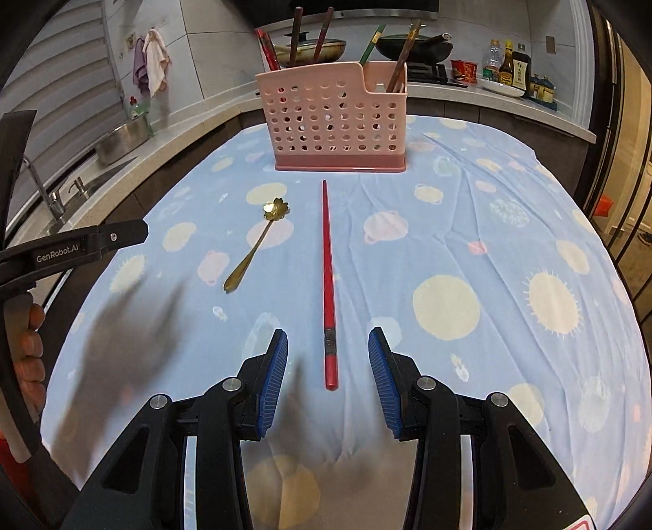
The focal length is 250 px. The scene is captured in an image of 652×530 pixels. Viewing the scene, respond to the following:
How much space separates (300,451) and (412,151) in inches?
15.48

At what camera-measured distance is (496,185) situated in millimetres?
263

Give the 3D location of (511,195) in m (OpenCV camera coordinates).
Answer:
(0.232, -0.099, 0.245)

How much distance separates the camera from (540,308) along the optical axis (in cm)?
14.7

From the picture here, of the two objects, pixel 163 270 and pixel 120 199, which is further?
pixel 120 199

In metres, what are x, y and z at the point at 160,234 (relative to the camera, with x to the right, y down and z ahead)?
(-0.218, -0.052, 0.276)

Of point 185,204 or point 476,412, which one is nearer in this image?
point 476,412

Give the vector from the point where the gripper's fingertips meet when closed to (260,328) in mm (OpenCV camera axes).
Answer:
(-49, 2, 43)

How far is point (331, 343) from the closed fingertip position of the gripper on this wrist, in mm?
27

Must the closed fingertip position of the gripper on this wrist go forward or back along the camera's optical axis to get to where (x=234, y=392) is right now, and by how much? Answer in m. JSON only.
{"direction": "back", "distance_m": 0.055}

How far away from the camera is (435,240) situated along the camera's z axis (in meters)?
0.208

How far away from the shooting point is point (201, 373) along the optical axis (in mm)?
151

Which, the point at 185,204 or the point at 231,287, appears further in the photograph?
the point at 185,204

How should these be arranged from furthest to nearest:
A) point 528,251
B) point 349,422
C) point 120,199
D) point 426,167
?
point 120,199
point 426,167
point 528,251
point 349,422

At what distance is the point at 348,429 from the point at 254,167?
14.43 inches

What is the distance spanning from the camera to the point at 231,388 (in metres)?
0.075

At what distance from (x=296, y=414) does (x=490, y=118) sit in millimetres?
888

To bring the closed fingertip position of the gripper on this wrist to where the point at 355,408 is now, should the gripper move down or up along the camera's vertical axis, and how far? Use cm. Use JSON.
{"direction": "down", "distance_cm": 4.0}

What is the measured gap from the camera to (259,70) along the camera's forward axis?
3.181ft

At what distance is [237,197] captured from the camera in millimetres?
300

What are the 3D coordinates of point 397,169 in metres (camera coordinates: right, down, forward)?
(0.089, -0.135, 0.297)

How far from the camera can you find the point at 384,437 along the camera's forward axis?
115 mm

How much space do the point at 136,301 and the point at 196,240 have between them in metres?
0.096

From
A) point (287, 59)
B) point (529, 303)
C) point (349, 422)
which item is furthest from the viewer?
point (287, 59)

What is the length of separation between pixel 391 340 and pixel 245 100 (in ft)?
2.923

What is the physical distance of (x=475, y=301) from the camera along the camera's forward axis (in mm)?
163

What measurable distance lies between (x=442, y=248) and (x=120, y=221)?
0.254m
